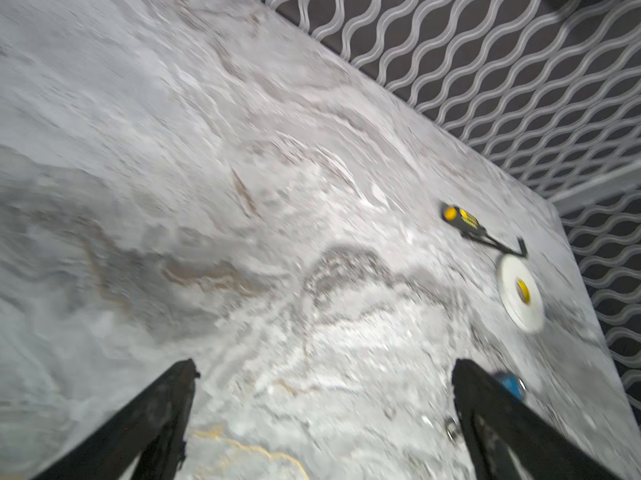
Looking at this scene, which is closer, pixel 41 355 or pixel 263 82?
pixel 41 355

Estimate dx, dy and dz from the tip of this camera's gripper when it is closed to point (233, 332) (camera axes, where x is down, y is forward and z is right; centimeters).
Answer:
(2.2, 12.1, -7.0)

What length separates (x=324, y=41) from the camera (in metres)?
0.445

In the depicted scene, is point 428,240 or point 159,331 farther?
point 428,240

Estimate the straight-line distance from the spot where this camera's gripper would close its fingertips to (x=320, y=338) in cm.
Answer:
16.2

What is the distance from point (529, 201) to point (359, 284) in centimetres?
60.5

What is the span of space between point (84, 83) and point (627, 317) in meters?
1.009

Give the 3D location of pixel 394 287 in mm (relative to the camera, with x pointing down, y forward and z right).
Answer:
(52, 321, 88)

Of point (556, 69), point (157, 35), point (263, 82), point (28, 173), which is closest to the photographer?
point (28, 173)

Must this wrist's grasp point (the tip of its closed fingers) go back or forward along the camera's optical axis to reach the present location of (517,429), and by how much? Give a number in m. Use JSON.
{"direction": "back", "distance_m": 0.028}

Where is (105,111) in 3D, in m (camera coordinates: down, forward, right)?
(-0.100, 0.221, -0.178)

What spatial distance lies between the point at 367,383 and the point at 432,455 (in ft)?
0.315

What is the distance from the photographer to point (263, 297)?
0.239 m

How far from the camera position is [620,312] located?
2.018 ft

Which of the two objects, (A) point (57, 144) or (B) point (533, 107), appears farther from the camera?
(B) point (533, 107)

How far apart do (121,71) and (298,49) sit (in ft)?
0.770

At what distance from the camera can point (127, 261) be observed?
19.7 cm

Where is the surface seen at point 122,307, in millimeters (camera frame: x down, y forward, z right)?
(42, 189, -134)

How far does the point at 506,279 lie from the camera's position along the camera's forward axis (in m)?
0.439

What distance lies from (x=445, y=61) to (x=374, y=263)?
39.2 cm

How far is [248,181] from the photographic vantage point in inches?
10.52

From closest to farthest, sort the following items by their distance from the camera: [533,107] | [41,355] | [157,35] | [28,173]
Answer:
[41,355]
[28,173]
[157,35]
[533,107]

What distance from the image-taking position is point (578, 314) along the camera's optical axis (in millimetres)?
562

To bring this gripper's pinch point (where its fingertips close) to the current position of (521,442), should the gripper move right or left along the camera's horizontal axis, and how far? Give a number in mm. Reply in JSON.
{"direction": "right", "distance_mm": 48}

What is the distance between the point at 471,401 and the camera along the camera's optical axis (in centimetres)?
8.7

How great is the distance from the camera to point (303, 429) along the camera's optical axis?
0.728 ft

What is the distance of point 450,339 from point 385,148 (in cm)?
26.5
